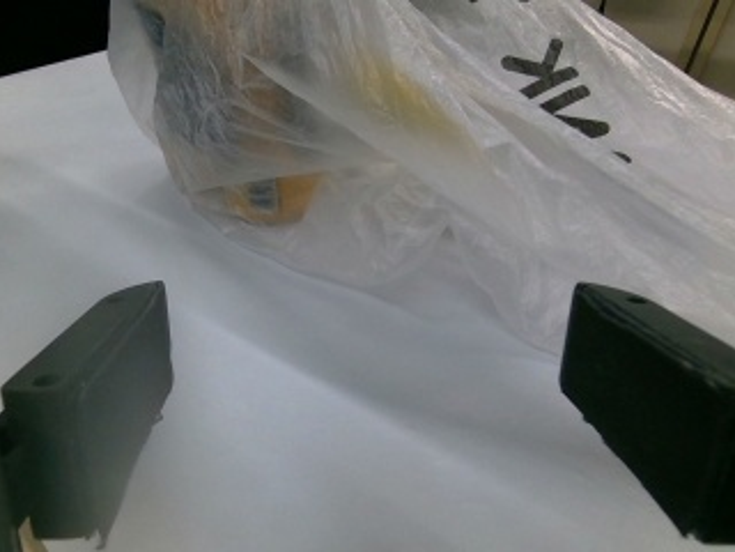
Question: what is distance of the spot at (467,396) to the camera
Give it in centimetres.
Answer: About 19.4 centimetres.

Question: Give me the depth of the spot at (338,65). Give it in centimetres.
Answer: About 17.5 centimetres.

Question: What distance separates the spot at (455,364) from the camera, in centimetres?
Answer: About 20.7 centimetres.

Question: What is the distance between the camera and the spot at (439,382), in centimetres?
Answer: About 19.9 centimetres.

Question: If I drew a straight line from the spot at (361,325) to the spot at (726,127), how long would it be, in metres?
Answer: About 0.173 metres.

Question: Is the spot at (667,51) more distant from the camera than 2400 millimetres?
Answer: Nope.

